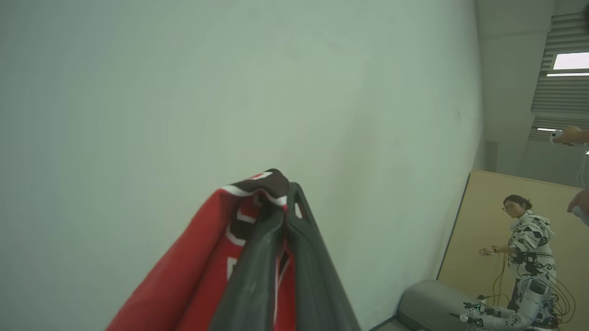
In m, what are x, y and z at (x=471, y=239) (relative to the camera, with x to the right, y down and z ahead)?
(1.656, 0.540, 2.078)

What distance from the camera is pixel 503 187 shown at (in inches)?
82.58

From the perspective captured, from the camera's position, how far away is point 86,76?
0.303 meters

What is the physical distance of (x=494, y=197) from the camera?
6.897 ft

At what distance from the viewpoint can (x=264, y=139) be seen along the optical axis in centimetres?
51.3

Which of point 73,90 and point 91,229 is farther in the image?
point 91,229

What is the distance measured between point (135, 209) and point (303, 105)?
429 mm

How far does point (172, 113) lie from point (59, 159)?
0.170 meters

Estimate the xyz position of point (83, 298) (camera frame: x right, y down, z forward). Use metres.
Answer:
(-0.361, 0.197, 0.362)

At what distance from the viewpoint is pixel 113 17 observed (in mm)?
303

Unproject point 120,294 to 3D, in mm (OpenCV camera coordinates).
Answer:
(-321, 207, 400)

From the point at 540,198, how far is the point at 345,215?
2.243 meters

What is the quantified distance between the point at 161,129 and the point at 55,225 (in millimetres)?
211

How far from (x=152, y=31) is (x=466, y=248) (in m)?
2.673

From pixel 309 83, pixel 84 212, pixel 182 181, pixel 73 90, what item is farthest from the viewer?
pixel 309 83

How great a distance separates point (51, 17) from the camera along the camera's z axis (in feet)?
0.864

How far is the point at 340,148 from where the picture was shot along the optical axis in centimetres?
71.6

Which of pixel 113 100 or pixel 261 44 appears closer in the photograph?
pixel 113 100

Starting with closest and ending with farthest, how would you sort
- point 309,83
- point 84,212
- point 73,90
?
point 73,90, point 84,212, point 309,83

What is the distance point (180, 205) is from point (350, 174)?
552 mm

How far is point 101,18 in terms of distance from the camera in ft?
0.967

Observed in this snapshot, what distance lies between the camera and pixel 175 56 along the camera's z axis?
0.363 meters

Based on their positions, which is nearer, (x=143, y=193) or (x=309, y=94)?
(x=143, y=193)
